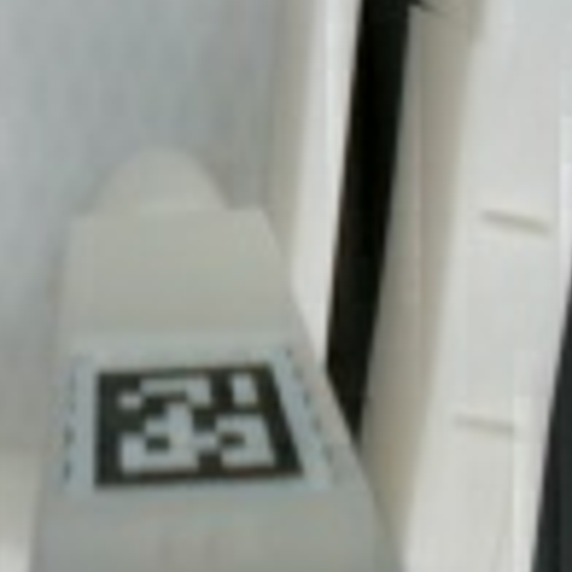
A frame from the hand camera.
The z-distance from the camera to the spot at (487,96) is 15.5 cm.
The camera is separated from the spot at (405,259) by 17.7 cm.
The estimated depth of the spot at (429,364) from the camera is 16.5 cm.
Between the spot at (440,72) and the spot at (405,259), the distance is 2.1 cm.
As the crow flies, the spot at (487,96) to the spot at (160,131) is 5.8 cm.
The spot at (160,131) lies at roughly 17.2 cm from the camera.
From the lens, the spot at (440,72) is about 16.8 cm away.
